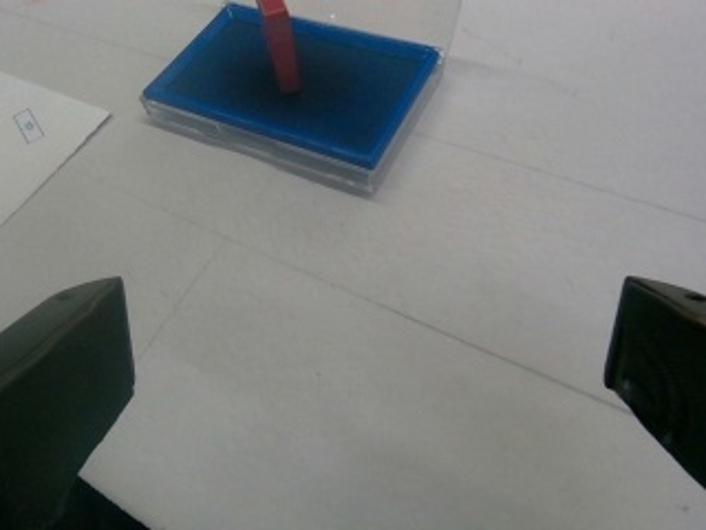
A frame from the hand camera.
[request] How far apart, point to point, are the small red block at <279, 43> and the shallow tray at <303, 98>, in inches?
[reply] Straight line: 1 inch.
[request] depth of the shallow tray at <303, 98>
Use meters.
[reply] I'd say 0.23 meters.
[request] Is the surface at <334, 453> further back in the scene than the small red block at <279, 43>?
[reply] No
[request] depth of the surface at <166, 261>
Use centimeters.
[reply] 21 centimeters.
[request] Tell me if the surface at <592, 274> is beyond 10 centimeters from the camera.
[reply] Yes
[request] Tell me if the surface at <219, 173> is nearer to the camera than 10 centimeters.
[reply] No
